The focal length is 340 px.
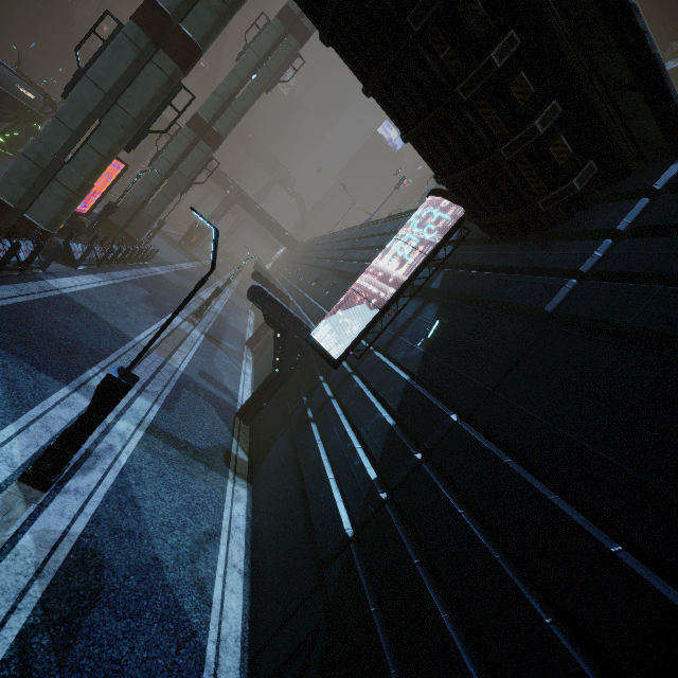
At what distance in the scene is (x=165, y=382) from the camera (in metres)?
12.5

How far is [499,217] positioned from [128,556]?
10302 mm

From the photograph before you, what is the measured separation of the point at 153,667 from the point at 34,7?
62.2m

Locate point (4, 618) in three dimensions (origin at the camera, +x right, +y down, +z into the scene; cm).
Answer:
(-438, 366, 445)

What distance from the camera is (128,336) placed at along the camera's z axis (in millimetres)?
13430

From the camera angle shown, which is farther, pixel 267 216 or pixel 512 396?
pixel 267 216

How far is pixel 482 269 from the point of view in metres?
8.52

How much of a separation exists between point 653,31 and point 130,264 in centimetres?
4589

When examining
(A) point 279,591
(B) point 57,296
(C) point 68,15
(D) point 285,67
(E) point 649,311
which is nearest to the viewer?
(E) point 649,311

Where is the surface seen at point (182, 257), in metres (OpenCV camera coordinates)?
(-17.69, -9.17, 38.38)

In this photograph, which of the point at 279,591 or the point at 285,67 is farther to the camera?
the point at 285,67

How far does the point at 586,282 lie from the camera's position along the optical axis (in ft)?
18.5

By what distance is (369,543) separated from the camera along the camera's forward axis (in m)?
5.57

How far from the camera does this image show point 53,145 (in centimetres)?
1235

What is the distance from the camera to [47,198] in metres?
12.6

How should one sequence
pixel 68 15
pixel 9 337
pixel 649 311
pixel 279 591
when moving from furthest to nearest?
pixel 68 15 > pixel 9 337 > pixel 279 591 > pixel 649 311

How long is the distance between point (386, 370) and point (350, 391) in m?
1.35

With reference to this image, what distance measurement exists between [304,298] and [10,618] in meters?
20.1

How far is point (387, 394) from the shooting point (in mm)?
7992

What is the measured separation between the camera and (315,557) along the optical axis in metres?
6.63

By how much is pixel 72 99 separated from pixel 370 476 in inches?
637

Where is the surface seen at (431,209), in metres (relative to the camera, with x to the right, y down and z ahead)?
(3.36, -4.71, 12.30)

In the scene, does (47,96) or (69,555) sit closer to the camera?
(69,555)
